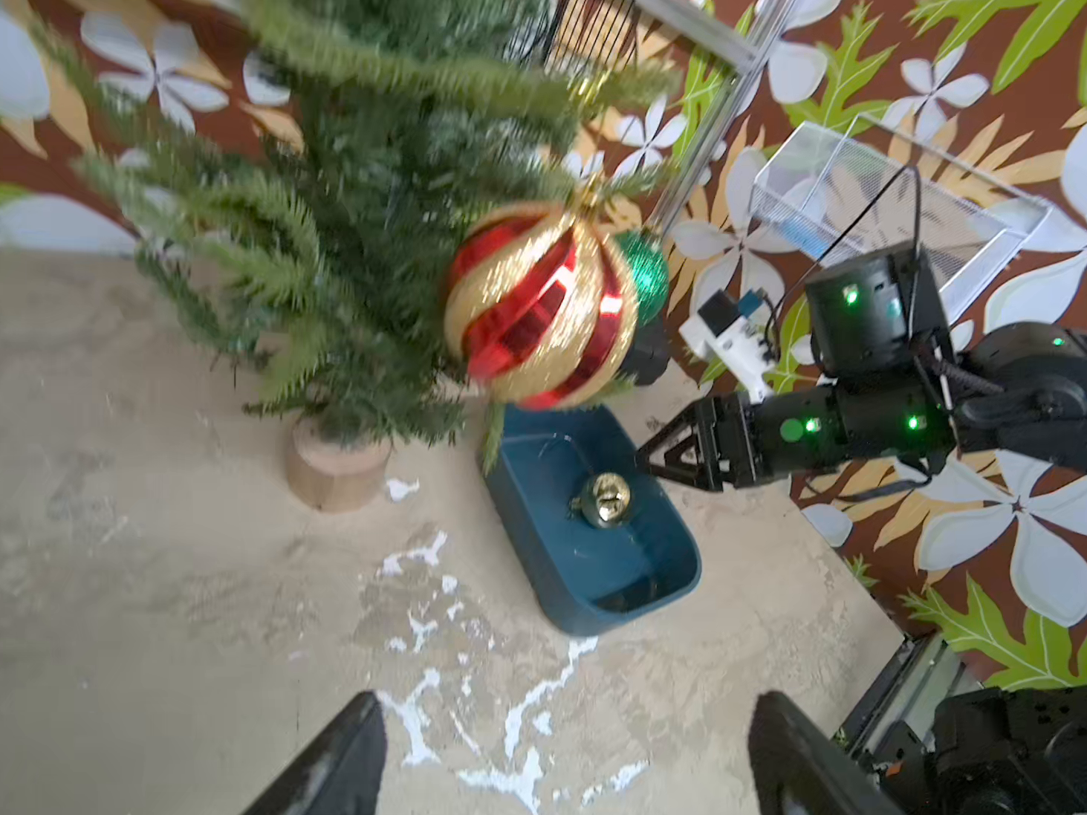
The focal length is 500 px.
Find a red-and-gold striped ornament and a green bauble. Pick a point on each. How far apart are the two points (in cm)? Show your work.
Red-and-gold striped ornament: at (541, 307), depth: about 17.1 cm
Green bauble: at (640, 248), depth: about 30.5 cm
Offset in the image plane: about 8.6 cm
Depth offset = 30.5 - 17.1 = 13.4 cm
Straight-line distance = sqrt(offset in the image plane^2 + depth offset^2) = sqrt(8.6^2 + 13.4^2) = 15.9 cm
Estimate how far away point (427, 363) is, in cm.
24.7
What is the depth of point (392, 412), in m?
0.26
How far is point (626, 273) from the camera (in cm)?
18.3
